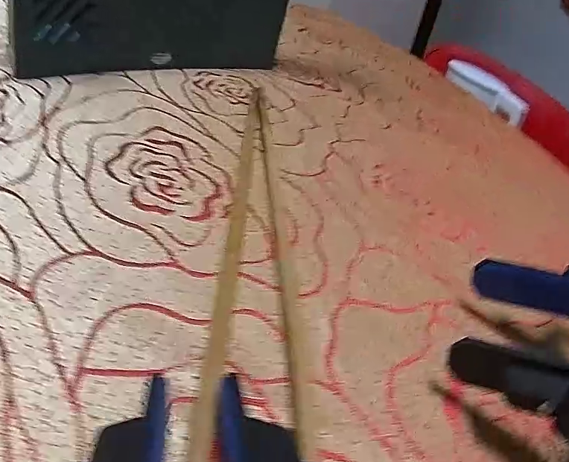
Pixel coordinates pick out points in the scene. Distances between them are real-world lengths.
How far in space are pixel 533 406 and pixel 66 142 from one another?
0.758ft

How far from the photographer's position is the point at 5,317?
0.409 feet

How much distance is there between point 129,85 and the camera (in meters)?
0.281

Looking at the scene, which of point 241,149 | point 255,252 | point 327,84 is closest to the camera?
point 255,252

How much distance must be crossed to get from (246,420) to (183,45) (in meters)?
0.289

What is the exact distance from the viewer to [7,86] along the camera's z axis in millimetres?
246

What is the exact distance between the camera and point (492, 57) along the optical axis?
2051 millimetres

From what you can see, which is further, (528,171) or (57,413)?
(528,171)

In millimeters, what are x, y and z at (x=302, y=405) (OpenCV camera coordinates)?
(7, 53, 135)

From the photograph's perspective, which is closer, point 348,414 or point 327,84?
point 348,414

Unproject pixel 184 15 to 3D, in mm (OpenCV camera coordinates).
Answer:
(-64, -155, 297)

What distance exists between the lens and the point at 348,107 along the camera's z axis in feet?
1.143

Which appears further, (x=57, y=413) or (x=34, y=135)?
(x=34, y=135)

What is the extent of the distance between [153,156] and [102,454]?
16.6 cm

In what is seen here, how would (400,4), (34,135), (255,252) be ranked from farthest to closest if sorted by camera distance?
(400,4)
(34,135)
(255,252)

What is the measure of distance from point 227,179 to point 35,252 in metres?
0.100

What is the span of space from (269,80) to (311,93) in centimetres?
3.4

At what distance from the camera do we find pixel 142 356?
0.132 metres

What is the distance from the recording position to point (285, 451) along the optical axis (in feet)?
0.290

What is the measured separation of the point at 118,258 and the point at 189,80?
19.0 centimetres

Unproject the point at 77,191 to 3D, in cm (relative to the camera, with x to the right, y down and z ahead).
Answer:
(-8.8, -1.9, 18.3)

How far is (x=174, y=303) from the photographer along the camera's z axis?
151mm

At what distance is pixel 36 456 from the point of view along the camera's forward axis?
0.096 m
